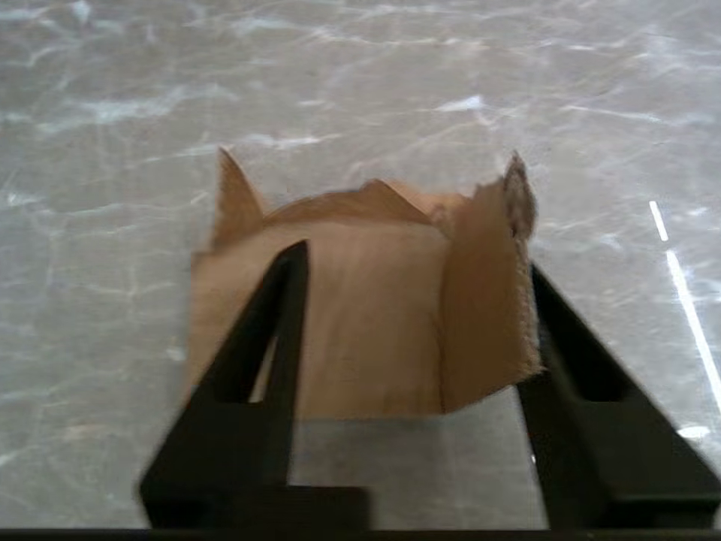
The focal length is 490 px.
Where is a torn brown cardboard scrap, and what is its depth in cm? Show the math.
Pixel: (420, 336)
Opposite edges: (363, 417), (366, 184)
Apparent size = sqrt((366 - 363)**2 + (417 - 184)**2) = 233 px
Physical size ~ 7.8 cm
Depth = focal length * physical size / apparent size = 490 * 7.8 / 233 = 16.4 cm
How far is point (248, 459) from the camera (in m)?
0.08
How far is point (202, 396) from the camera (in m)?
0.09
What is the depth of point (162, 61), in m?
0.20
